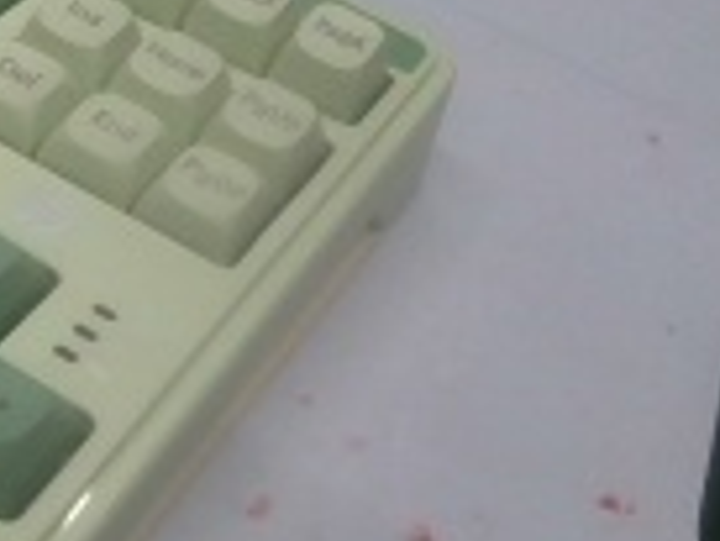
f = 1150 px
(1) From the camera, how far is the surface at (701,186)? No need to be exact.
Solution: 0.30 m.
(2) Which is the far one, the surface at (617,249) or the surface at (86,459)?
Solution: The surface at (617,249).
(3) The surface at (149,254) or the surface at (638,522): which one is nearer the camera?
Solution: The surface at (149,254).
